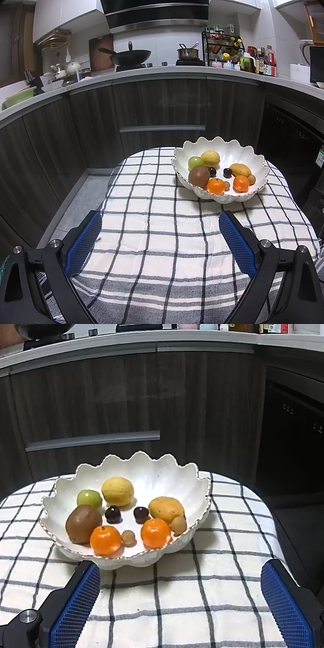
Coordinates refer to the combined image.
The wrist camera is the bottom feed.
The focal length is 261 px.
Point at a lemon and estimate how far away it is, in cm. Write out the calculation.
Position in the image: (117, 490)
Edge pixels: (112, 477), (125, 508)
Size in the image = sqrt((125 - 112)^2 + (508 - 477)^2) = 34 px
Real size: about 6.3 cm
Distance from the camera = focal length * real size / size in the image = 261 * 6.3 / 34 = 48.4 cm
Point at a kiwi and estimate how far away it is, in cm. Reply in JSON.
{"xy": [82, 523], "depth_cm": 38.1}
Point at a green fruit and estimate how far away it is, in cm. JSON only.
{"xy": [88, 498], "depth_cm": 43.7}
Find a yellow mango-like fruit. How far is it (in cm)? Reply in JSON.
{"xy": [166, 508], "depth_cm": 41.9}
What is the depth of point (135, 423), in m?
0.964
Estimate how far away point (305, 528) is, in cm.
69.8
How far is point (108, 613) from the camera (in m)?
0.301
